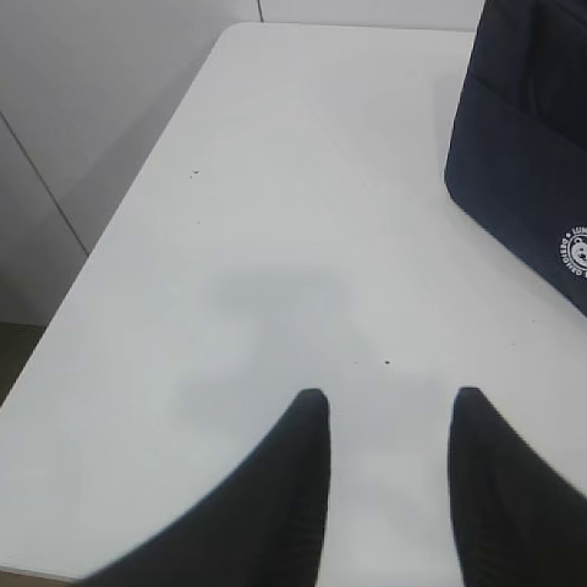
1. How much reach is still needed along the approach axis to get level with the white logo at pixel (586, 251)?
24.2cm
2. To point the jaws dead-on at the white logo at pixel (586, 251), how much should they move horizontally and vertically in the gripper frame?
12.1cm to the right, 4.5cm down
